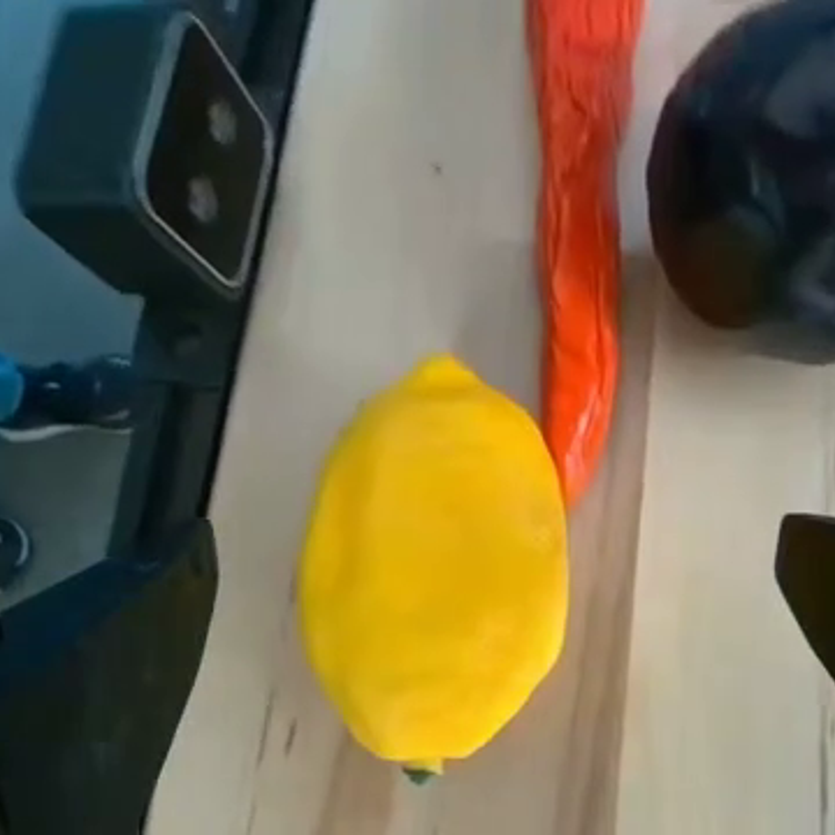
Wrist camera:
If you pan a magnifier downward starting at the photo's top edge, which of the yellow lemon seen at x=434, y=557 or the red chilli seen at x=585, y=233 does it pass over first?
the red chilli

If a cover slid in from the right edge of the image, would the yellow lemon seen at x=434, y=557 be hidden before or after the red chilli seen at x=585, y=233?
after

